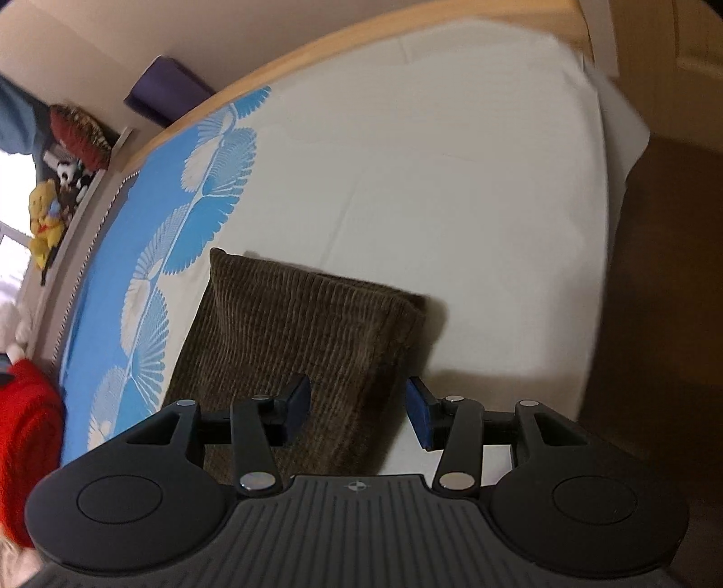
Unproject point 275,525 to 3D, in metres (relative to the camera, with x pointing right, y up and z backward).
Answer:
(-0.014, -0.036, -0.046)

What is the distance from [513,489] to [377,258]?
0.191 meters

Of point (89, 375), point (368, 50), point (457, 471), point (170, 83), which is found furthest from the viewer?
point (170, 83)

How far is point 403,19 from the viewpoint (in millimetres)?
284

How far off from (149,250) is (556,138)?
24.78 inches

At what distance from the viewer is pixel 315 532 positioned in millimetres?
45

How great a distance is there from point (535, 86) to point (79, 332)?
1157 mm

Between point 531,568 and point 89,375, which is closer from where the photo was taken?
point 531,568

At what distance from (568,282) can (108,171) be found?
1.517 meters

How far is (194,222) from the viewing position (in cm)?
44.7

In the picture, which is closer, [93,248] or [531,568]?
[531,568]

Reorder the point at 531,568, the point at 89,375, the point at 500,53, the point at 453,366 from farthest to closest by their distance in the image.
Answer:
1. the point at 89,375
2. the point at 500,53
3. the point at 453,366
4. the point at 531,568

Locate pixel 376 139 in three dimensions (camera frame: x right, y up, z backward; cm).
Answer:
(1.4, 14.8, -27.9)

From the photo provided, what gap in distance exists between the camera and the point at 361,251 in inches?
9.51

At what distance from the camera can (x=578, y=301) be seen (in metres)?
0.148

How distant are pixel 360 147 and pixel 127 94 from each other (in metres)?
1.357

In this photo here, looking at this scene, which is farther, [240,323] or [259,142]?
[259,142]

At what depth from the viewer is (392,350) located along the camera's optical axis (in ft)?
0.596

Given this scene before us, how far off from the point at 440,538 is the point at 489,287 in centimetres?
15.6

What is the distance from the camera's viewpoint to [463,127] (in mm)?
229

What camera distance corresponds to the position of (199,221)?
0.435 metres

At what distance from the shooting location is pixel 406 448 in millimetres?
172

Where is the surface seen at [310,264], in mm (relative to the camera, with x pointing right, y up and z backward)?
(-40, 33, -267)
